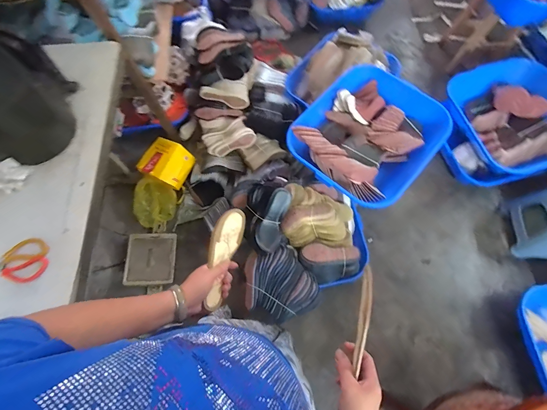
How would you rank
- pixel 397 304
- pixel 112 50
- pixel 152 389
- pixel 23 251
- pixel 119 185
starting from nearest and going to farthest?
1. pixel 152 389
2. pixel 23 251
3. pixel 112 50
4. pixel 397 304
5. pixel 119 185

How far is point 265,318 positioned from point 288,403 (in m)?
0.87

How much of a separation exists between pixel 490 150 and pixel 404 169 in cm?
54.3

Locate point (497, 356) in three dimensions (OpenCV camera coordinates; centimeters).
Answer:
(105.7, 71.7, 134.4)

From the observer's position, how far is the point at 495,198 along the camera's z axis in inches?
59.41

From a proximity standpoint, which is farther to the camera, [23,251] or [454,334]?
[454,334]

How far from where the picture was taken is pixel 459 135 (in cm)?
157.7

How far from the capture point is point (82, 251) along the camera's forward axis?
73.0 cm

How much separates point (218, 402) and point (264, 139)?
138.6 centimetres

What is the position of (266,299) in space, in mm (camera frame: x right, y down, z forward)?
(-28, 378, 1136)

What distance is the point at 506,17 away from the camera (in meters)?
1.53

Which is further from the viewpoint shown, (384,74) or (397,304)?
(397,304)

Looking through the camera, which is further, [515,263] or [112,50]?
[515,263]

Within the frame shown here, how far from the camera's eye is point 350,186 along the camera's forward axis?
3.981 feet

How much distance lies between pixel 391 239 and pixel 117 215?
1585mm

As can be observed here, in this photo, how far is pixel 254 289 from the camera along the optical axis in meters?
1.11

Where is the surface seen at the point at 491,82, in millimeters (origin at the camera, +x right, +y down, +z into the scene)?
(1197, -671, 1562)

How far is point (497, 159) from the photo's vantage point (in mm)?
1371

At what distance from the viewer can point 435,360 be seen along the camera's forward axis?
1.36 m

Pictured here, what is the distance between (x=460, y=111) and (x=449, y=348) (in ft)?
4.01

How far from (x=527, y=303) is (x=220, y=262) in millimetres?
1540

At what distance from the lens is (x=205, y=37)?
140.0 cm

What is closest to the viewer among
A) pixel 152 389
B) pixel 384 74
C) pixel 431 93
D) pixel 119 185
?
pixel 152 389
